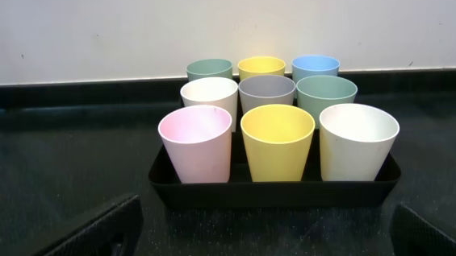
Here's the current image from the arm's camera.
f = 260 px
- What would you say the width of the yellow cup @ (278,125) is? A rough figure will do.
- 6 centimeters
